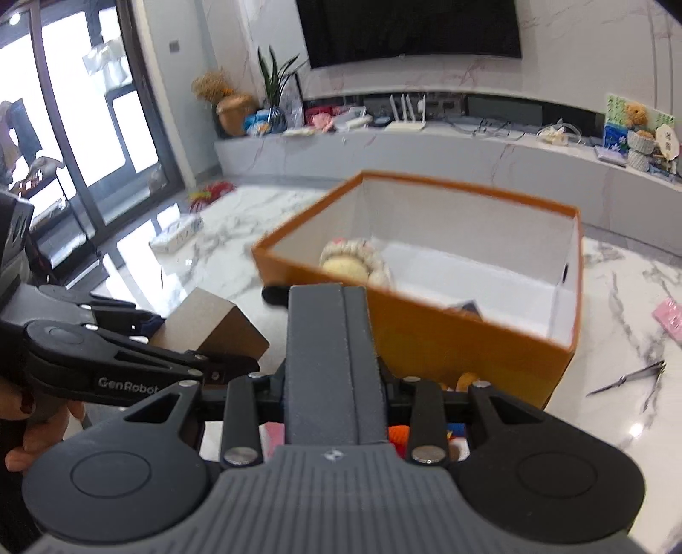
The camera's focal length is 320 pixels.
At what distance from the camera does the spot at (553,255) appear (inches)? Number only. 12.7
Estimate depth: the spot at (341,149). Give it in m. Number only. 1.713
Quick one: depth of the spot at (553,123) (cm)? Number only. 116.5
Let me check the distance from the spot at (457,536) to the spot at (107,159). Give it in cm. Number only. 313.4
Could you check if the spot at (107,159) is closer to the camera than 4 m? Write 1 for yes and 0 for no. 1
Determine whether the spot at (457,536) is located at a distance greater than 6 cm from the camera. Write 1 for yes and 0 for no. 0
